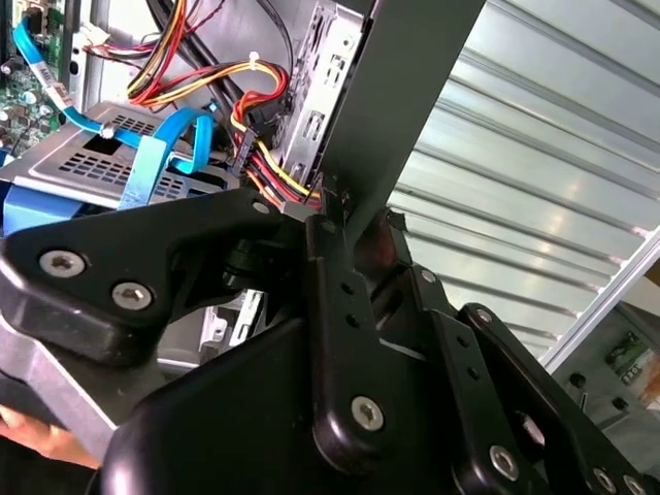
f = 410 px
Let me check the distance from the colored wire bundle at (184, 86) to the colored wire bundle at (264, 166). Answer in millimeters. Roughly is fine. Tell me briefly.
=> Estimated: 113 mm.
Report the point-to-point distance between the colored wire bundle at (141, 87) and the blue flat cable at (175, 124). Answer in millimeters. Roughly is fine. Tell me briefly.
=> Straight line: 115 mm.
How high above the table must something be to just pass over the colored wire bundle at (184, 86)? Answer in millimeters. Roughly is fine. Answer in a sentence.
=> Its top is 70 mm up.
